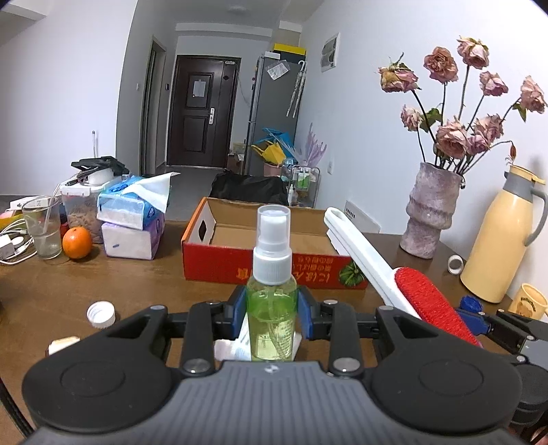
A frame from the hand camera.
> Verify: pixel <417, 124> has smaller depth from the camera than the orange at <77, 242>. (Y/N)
N.
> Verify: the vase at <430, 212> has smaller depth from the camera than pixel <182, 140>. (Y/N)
Y.
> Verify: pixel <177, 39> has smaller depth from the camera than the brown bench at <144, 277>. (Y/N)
N.
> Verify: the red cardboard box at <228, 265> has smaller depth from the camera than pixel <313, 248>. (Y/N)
Y.
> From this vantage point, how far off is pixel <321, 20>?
Looks like 2.085 m.
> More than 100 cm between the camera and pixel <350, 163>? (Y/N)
Y.
